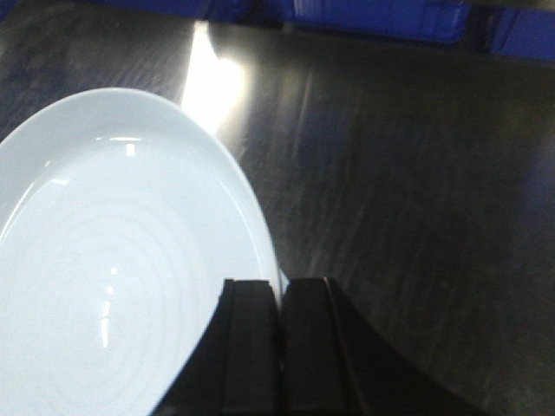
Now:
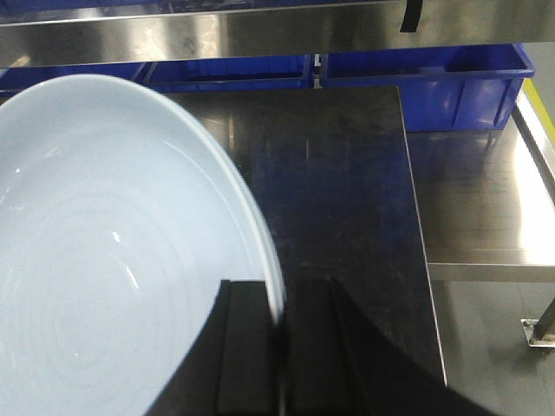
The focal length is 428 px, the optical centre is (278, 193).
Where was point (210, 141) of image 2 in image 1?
moved
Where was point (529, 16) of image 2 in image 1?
out of view
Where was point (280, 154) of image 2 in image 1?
[532, 229]
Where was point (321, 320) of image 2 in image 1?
on the gripper
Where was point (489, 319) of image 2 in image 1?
out of view
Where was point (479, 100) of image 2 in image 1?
out of view
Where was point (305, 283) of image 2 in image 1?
on the gripper
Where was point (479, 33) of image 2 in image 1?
out of view
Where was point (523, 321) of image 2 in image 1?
out of view
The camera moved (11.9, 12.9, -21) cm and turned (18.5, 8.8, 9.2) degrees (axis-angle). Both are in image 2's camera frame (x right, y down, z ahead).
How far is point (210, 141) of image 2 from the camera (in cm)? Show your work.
Match in image 1: it moved, so can't triangulate
Depth ≈ 12.9 cm
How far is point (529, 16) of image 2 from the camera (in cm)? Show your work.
Match in image 1: out of view, so can't triangulate
Depth ≈ 47.9 cm
